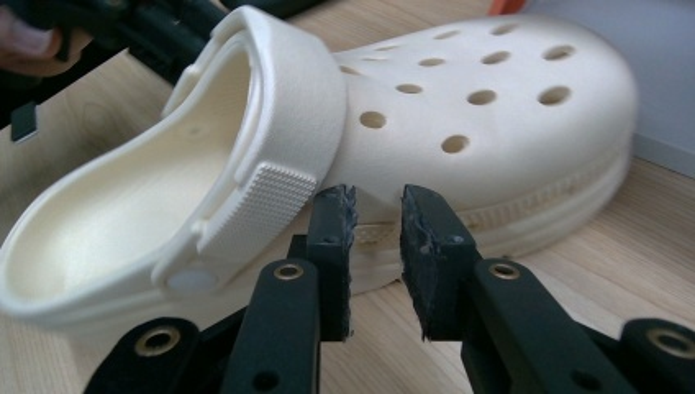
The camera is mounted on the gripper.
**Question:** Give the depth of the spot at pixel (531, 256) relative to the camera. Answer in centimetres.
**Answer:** ~14.3 cm

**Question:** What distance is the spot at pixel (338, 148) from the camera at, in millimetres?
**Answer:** ~92 mm

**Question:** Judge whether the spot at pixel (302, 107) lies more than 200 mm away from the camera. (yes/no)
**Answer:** no

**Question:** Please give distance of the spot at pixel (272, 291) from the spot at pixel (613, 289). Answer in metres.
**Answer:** ~0.137 m

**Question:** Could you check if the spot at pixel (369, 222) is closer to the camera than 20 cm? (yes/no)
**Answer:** yes

